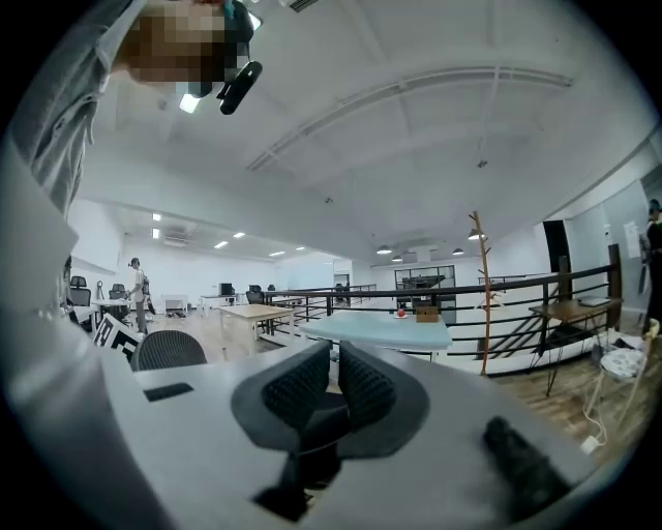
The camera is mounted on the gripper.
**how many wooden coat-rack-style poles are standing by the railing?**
There's one wooden pole by the railing.

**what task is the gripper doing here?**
It's hard to tell, as the gripper is just held over a grey surface with nothing visible in its jaws.

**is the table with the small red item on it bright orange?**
No, its top is pale blue-green.

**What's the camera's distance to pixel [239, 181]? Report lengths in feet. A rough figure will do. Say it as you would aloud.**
nine feet

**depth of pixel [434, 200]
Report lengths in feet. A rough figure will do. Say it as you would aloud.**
fourteen feet

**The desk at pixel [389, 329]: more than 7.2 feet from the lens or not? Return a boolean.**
false

